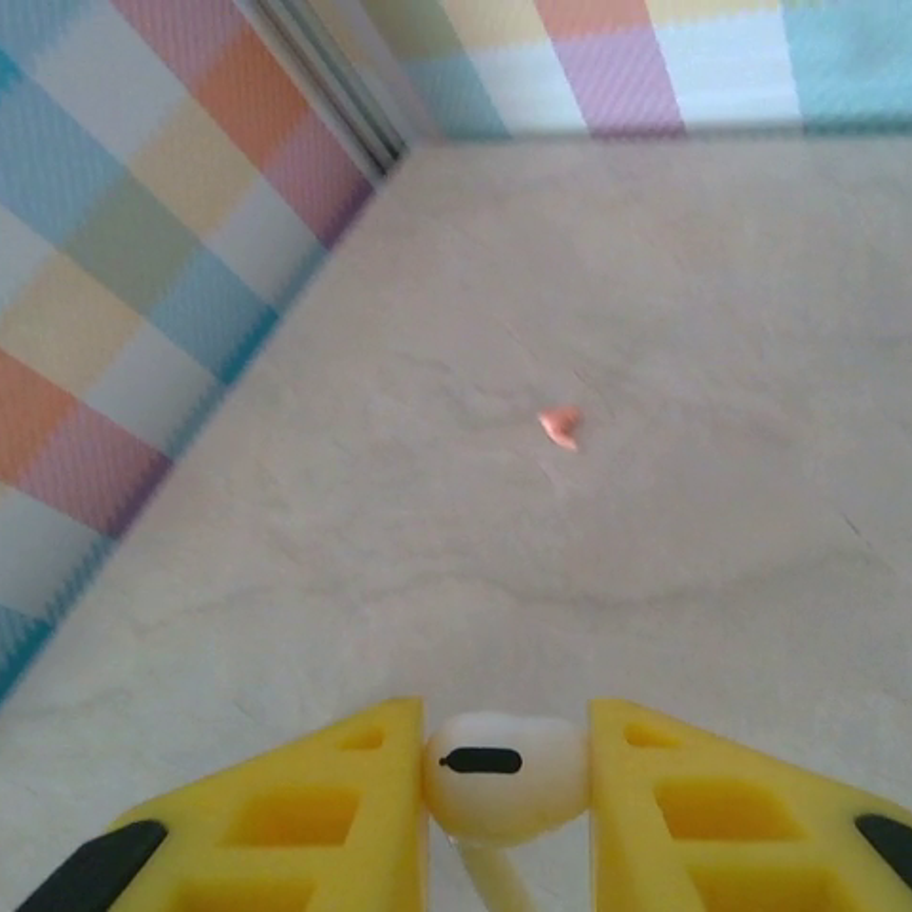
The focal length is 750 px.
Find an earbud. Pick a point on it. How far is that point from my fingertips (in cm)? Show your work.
Where the fingertips would meet: at (506, 740), depth ~ 9.3 cm
Earbud: at (506, 778), depth ~ 8.4 cm
Ahead = object depth - fingertip depth = 8.4 - 9.3 = -0.9 cm
Right of the fingertips ~ 0.0 cm
Down from the fingertips ~ 0.1 cm
Distance = sqrt(ahead**2 + right**2 + down**2) = sqrt((-0.9)**2 + 0.0**2 + 0.1**2) = 0.9 cm
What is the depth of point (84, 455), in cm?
63.7
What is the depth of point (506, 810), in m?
0.08
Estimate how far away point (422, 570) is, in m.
0.45
